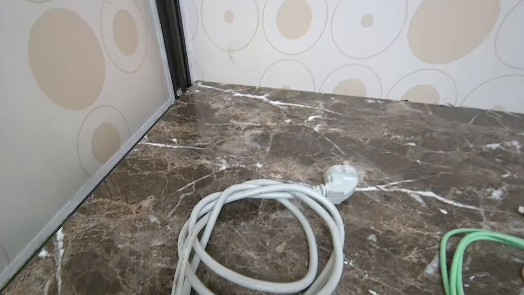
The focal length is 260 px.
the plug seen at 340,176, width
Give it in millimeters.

40mm.

